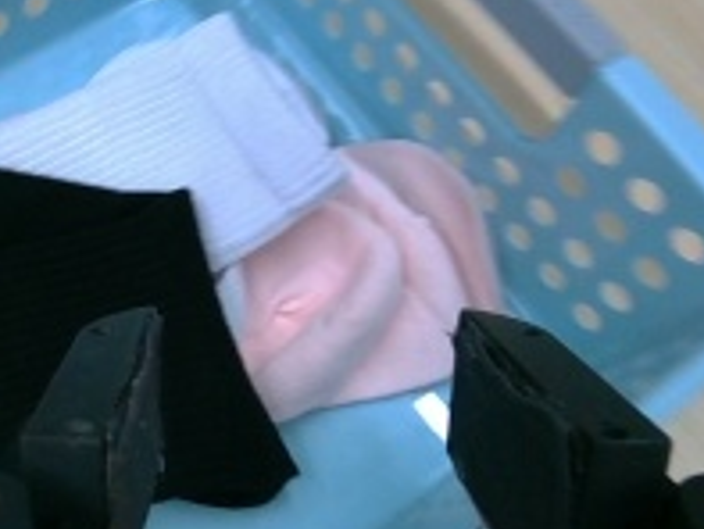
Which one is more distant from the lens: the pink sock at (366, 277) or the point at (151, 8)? the point at (151, 8)
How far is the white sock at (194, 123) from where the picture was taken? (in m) approx. 0.224 meters
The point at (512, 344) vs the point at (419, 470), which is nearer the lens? the point at (512, 344)
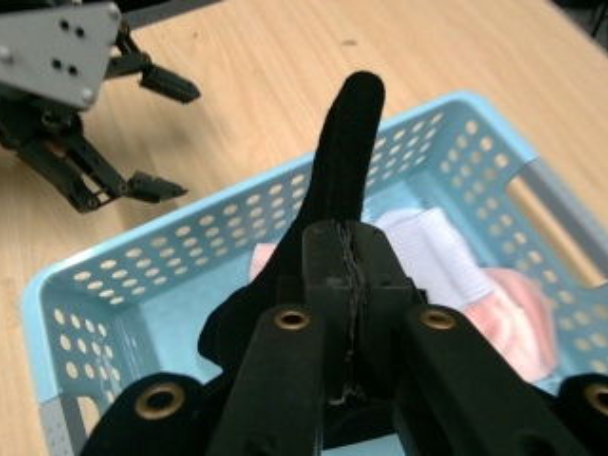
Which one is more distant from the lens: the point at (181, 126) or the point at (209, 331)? the point at (181, 126)
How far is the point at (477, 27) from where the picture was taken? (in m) approx. 0.407 meters
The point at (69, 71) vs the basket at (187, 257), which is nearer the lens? the point at (69, 71)
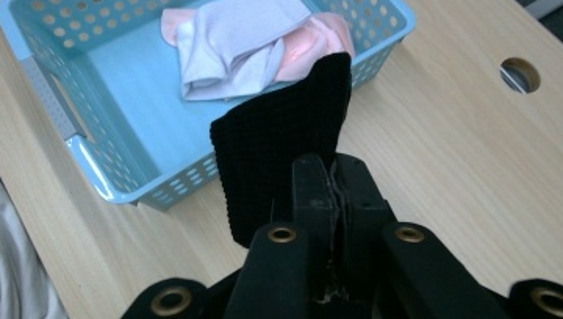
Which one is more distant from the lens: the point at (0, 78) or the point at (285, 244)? the point at (0, 78)
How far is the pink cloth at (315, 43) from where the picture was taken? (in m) approx. 0.355 meters
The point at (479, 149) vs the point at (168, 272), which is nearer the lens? the point at (168, 272)
